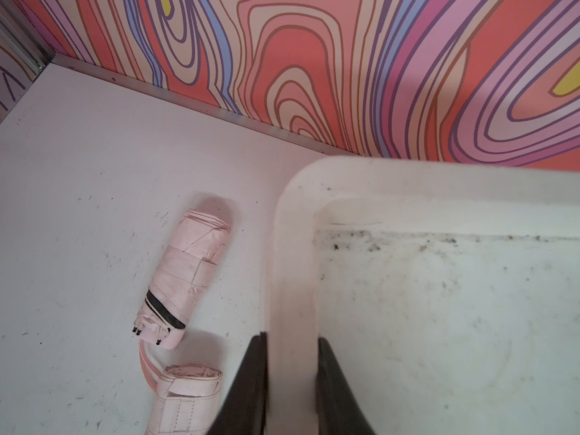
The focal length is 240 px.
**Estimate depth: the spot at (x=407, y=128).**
About 14.8 inches from the camera.

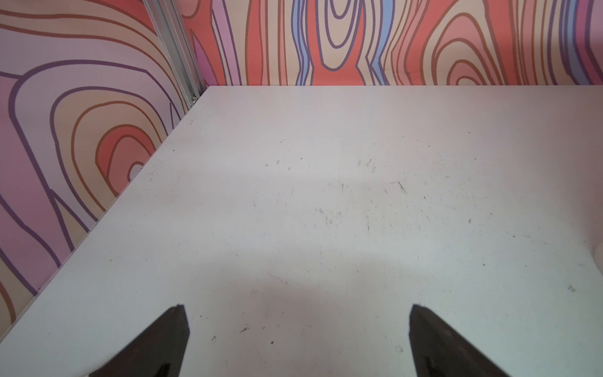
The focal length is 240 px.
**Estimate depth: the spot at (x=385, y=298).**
About 7.0 inches from the camera.

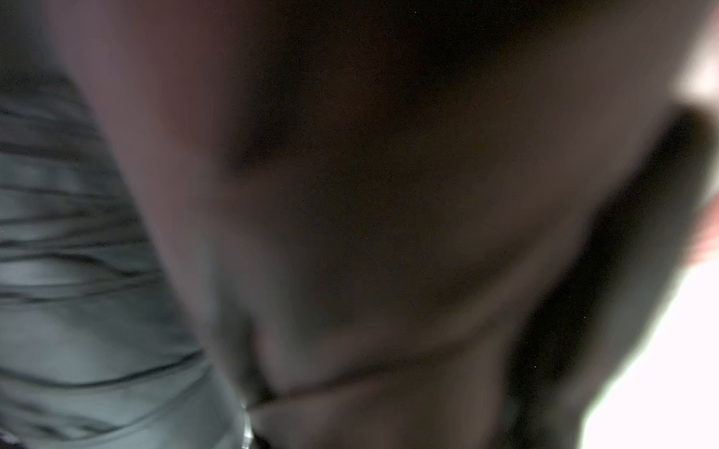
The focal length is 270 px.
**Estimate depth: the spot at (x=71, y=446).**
About 3.3 inches from the camera.

